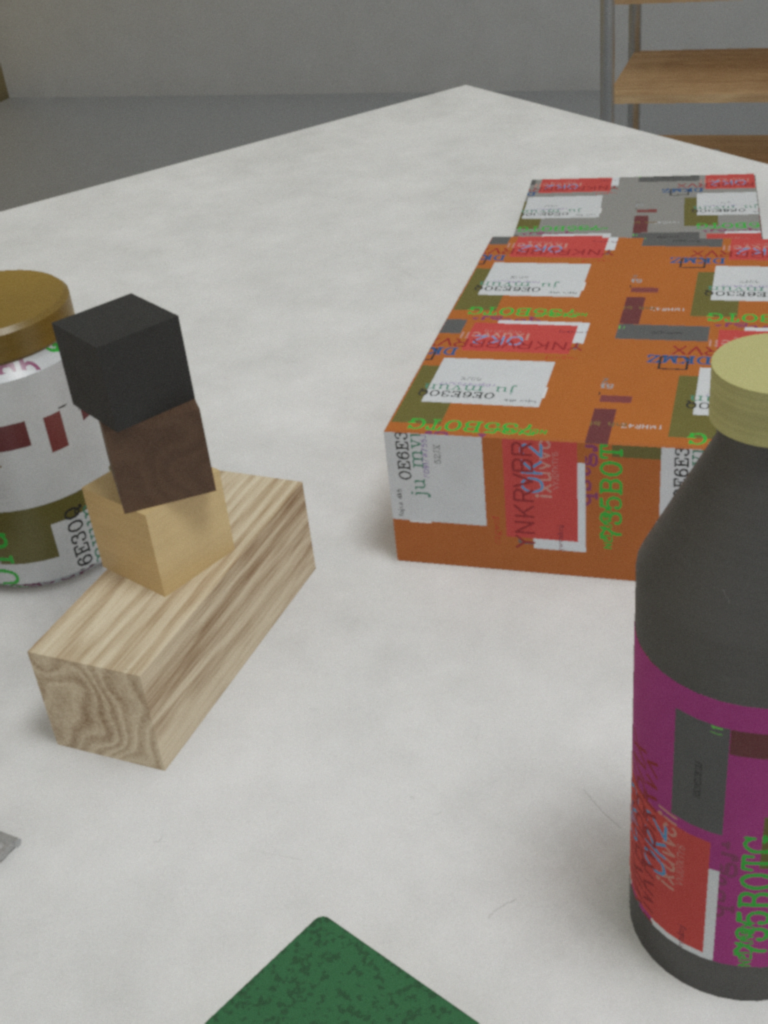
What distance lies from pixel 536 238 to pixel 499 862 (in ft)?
1.235

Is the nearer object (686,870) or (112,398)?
(686,870)

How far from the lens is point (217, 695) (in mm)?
467

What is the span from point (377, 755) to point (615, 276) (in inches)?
11.42

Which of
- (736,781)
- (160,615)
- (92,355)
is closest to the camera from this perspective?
(736,781)

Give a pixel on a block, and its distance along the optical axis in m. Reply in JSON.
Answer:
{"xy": [159, 535], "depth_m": 0.439}

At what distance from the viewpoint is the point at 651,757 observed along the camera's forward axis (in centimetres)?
31.5

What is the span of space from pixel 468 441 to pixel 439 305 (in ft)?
0.945

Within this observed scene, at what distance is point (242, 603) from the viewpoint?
476 millimetres

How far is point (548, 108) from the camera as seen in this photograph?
1.103m

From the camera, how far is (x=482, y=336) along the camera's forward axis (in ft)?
1.846

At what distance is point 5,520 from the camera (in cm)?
51.8

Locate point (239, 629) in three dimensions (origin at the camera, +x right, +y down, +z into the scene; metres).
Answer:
(-0.056, 0.046, 0.476)

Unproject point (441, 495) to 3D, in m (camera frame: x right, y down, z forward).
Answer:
(0.024, -0.007, 0.508)

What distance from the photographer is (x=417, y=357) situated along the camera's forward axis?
2.300ft

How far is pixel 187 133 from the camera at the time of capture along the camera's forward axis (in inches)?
134.55

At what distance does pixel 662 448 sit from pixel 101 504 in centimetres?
21.2

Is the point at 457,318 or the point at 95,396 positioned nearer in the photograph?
the point at 95,396
